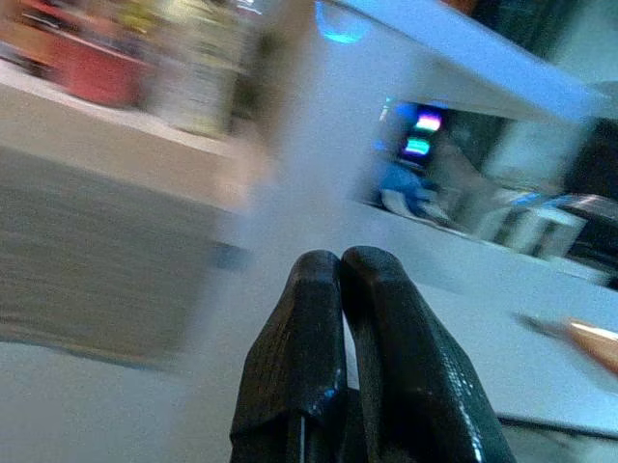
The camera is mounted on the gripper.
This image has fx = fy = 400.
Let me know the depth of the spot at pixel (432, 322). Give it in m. Around 0.070 m.
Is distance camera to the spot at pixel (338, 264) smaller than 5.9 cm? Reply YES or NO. NO
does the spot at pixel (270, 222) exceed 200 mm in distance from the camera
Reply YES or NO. YES
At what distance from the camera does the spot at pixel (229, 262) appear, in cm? The spot at pixel (229, 262) sits about 35.4 cm away.
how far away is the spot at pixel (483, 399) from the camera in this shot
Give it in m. The camera is 0.062 m from the spot at pixel (483, 399).
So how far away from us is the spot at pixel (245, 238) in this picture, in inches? 13.7 in from the camera.
